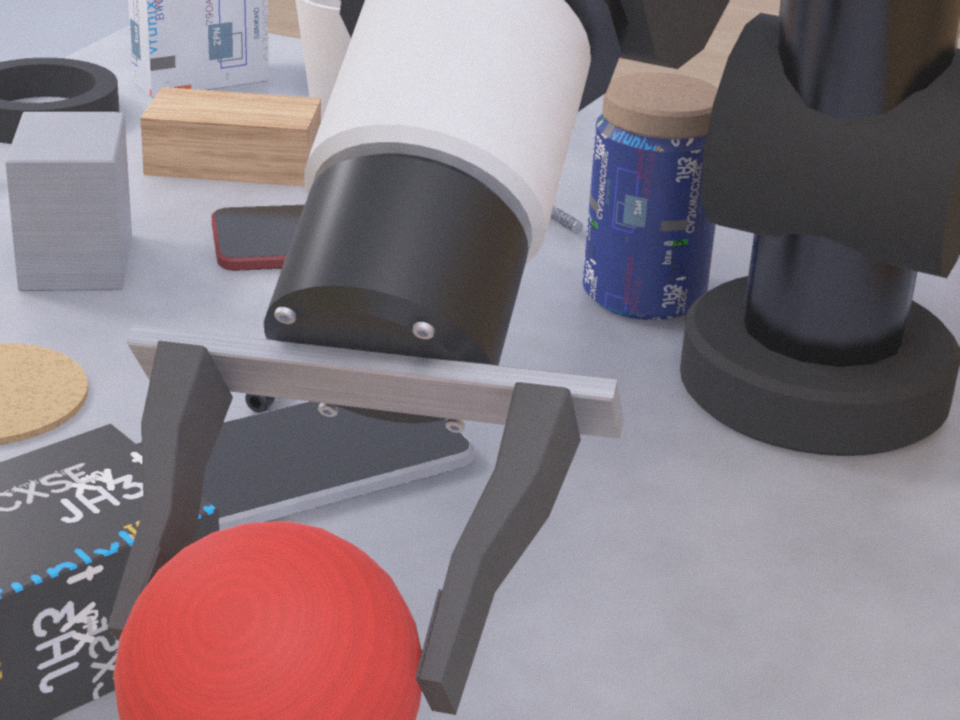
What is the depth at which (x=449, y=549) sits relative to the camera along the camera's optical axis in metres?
0.710

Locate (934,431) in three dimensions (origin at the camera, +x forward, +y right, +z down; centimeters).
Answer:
(80.7, 22.0, 3.5)

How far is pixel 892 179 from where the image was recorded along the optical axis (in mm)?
729

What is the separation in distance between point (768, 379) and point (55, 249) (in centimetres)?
38.5

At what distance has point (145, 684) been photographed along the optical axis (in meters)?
0.335

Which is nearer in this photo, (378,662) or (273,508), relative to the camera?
(378,662)

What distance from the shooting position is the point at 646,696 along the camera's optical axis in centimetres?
63.2

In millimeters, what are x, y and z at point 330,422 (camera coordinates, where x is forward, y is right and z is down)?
(781, -70, 29)

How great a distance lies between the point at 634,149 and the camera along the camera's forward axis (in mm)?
856

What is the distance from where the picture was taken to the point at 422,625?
26.14 inches

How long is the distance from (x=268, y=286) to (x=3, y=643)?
1.230 feet

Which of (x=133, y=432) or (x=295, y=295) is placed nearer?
(x=295, y=295)

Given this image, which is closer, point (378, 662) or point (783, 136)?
point (378, 662)

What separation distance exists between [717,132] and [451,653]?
17.88 inches

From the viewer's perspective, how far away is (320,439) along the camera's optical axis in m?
0.768

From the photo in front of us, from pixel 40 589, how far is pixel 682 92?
45.0cm

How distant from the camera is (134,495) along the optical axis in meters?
0.624
